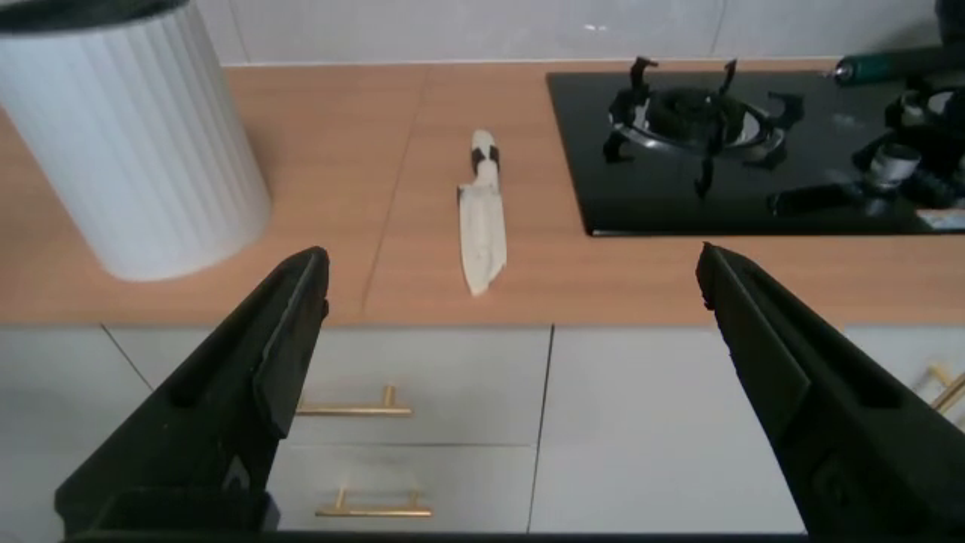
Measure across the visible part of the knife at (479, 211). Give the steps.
Real size ≈ 4.1 cm
Edges: (460, 213), (502, 210)
Apparent size = √((502 − 460)² + (213 − 210)²) = 42 px
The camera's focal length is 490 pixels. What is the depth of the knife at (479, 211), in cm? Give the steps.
Depth = focal length × real size / apparent size = 490 × 4.1 / 42 = 47.8 cm
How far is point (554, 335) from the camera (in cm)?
41.4
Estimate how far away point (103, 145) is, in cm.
34.4
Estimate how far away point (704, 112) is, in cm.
60.3
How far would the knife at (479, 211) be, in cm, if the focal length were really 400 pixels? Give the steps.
Depth = focal length × real size / apparent size = 400 × 4.1 / 42 = 39.0 cm
